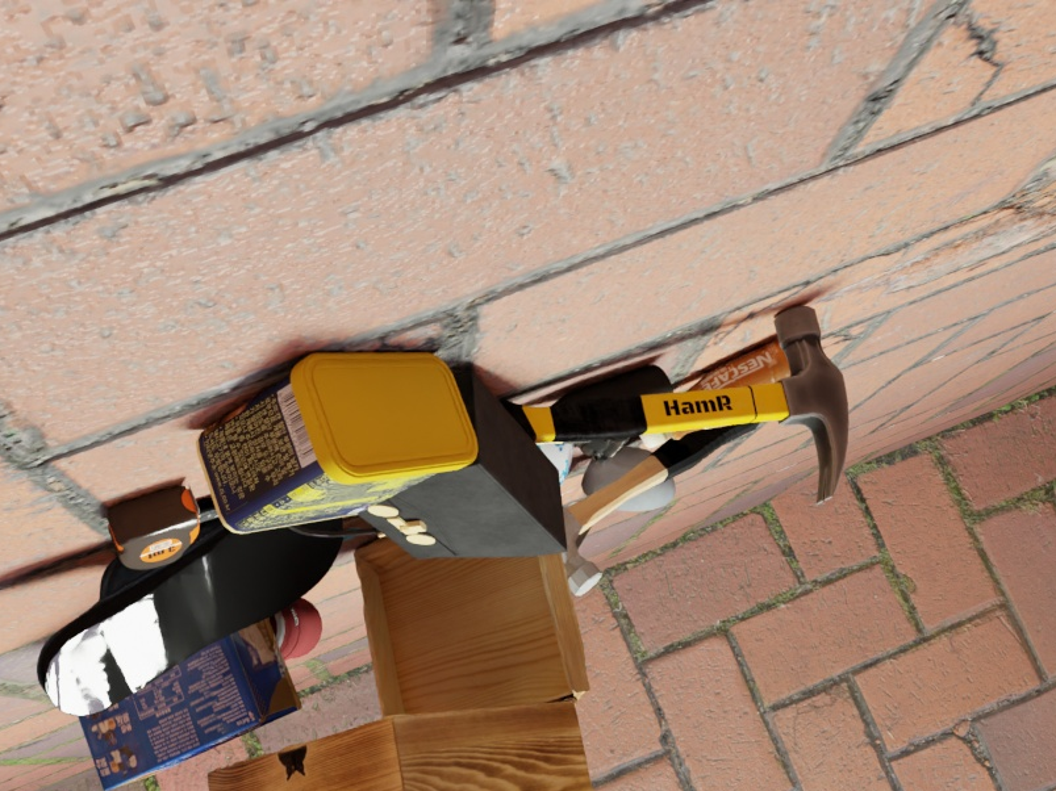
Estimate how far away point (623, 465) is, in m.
1.333
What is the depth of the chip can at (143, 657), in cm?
122.3
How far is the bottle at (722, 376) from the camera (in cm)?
116.4
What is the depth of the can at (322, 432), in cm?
73.0
